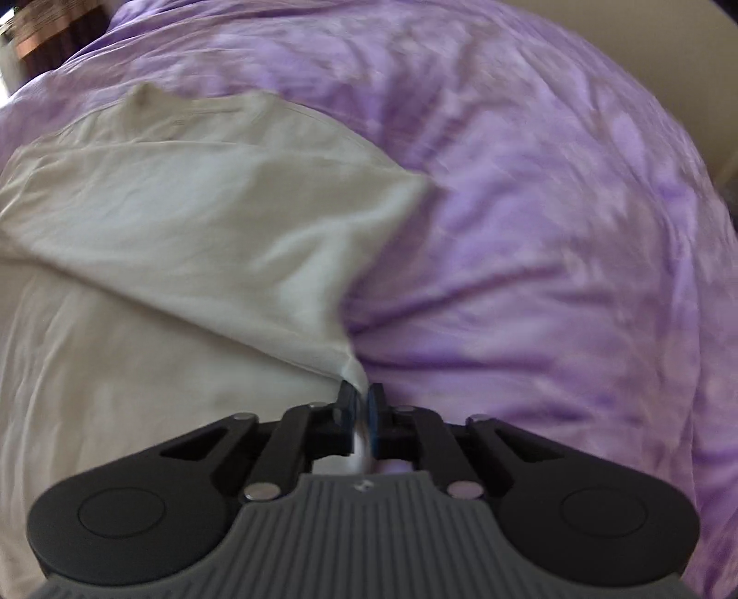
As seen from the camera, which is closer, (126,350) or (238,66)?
(126,350)

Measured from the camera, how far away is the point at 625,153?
315 mm

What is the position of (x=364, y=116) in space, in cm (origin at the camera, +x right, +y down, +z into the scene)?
(-0.1, -19.1, 30.3)

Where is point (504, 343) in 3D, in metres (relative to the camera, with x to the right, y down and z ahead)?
(0.075, 0.018, 0.175)

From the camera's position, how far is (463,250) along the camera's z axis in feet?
0.731

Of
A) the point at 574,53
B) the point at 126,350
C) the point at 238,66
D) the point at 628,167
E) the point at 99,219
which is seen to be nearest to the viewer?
the point at 126,350

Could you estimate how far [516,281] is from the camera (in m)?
0.194

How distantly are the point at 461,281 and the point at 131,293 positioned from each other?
0.211m

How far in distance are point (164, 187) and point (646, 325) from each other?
1.245 feet

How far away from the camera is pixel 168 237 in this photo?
0.679ft

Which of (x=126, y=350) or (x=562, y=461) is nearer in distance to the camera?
(x=562, y=461)

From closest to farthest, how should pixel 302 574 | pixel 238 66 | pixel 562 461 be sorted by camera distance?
1. pixel 302 574
2. pixel 562 461
3. pixel 238 66

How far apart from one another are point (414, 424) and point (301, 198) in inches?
7.65

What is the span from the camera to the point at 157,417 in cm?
15.8

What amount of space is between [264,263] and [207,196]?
3.04 inches

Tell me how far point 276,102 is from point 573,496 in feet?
1.239

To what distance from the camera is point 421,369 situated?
181mm

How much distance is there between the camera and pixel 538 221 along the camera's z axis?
21.8cm

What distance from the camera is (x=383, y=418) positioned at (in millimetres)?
98

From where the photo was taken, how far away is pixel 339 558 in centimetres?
4.0

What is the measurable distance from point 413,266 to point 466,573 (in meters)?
0.200

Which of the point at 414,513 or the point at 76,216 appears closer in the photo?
the point at 414,513

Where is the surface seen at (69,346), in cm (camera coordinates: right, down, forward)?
(-19.9, 2.5, 16.7)
